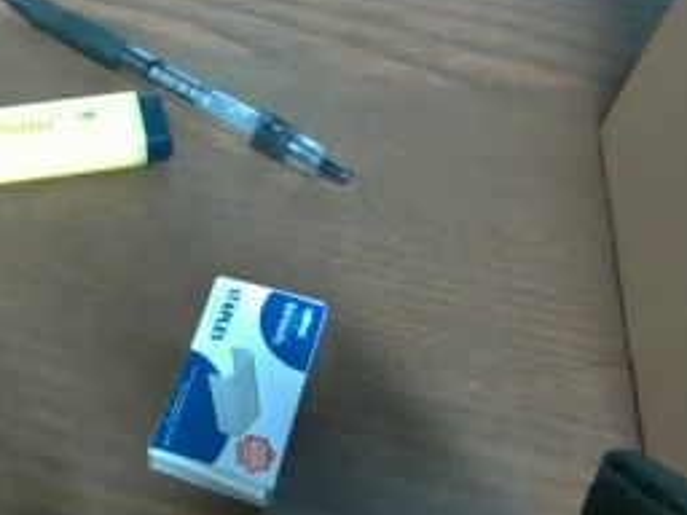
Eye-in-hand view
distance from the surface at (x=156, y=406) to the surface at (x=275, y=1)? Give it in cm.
~16.9 centimeters
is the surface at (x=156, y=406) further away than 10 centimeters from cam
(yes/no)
Yes
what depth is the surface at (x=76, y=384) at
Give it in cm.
~22.4 centimeters
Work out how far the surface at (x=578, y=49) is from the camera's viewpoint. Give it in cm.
~33.4 centimeters
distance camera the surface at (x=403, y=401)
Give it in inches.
~9.4 inches
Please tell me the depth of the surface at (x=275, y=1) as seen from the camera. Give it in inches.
~12.8 inches
